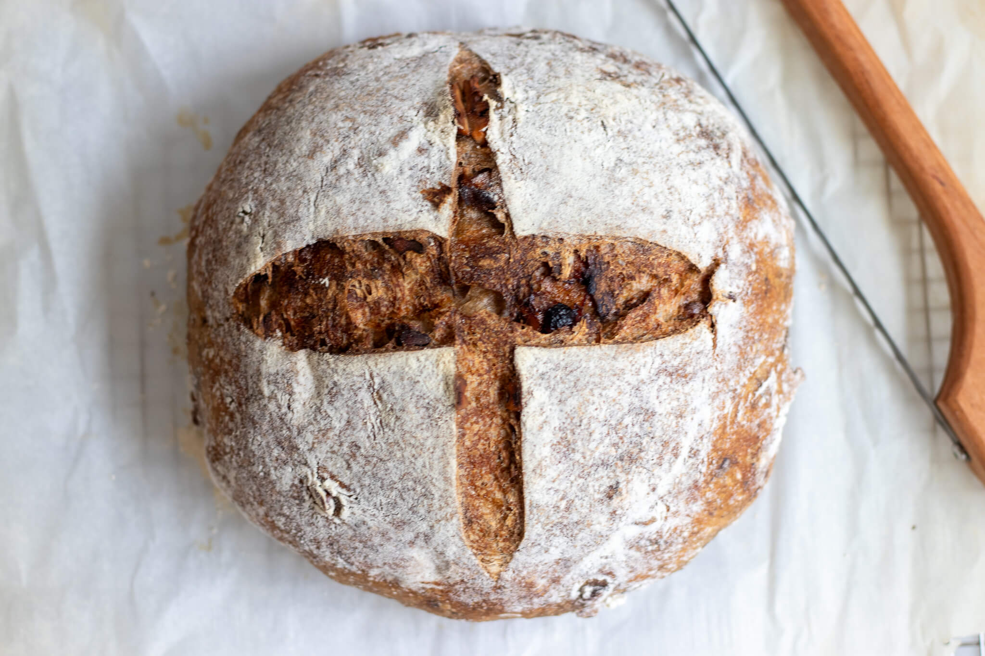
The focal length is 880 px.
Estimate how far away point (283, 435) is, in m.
0.33
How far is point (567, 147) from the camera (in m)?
0.32
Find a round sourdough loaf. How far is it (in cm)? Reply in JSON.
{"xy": [488, 321], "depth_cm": 31.3}
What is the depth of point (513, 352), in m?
0.31
